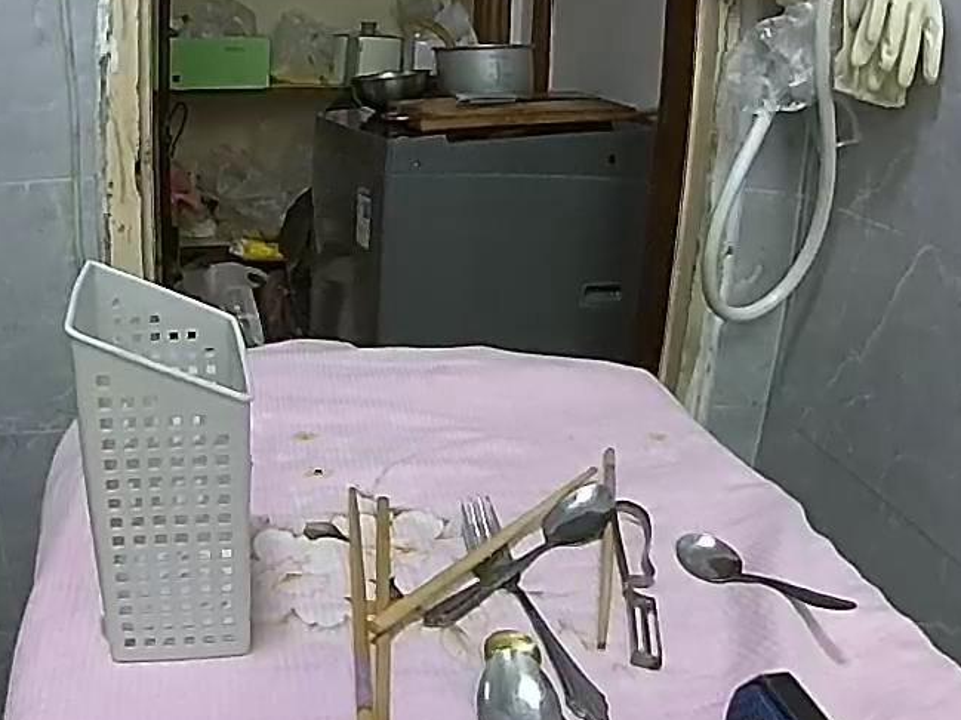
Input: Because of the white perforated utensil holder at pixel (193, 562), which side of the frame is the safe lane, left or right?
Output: right
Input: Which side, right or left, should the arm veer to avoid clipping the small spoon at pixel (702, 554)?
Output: left
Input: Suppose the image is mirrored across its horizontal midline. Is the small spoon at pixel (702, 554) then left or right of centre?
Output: right
